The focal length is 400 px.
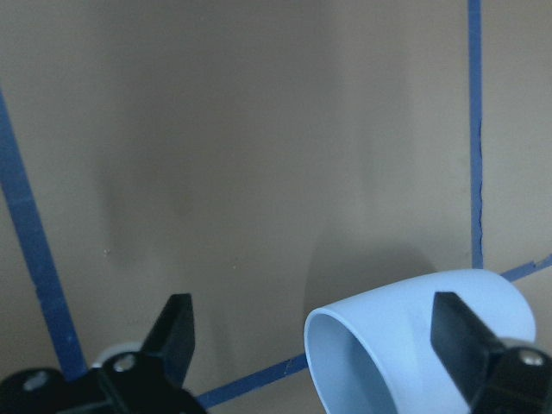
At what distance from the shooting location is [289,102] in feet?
0.65

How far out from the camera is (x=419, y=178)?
0.24 meters

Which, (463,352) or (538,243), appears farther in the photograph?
(538,243)

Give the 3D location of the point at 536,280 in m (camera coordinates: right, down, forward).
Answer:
(0.186, 0.056, 0.296)

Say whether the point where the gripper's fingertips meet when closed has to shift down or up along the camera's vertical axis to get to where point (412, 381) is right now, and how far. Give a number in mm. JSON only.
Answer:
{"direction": "down", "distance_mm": 33}

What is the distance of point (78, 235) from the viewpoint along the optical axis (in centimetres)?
17.4

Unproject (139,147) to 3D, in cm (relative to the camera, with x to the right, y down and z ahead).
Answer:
(-6.3, -2.5, 17.6)

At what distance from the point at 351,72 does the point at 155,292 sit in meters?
0.15

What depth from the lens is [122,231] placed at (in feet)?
0.59

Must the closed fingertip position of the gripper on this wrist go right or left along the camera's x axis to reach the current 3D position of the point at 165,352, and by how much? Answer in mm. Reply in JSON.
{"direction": "left", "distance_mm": 44}

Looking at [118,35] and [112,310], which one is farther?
[112,310]

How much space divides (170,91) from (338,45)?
8.6 cm

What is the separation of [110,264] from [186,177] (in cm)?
5.2

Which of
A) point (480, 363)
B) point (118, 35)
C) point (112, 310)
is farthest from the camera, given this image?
point (112, 310)

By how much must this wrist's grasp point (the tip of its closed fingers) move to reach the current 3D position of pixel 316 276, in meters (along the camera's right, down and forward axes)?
(0.007, 0.001, 0.064)

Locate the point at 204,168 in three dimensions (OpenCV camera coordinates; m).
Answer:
(-0.037, -0.017, 0.189)

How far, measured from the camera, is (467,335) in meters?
0.12

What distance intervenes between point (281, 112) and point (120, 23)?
0.259 feet

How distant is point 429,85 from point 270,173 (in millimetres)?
106

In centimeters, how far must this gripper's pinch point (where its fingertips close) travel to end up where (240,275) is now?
5.8

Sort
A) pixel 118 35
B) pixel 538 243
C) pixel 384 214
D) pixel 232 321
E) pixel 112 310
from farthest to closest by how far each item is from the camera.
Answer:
1. pixel 538 243
2. pixel 384 214
3. pixel 232 321
4. pixel 112 310
5. pixel 118 35

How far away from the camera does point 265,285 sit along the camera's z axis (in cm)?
21.3

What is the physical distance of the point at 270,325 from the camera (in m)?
0.22

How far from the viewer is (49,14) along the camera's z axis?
6.11 inches

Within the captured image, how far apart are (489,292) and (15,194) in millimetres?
225

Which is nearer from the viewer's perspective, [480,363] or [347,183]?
[480,363]

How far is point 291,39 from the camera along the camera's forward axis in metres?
0.19
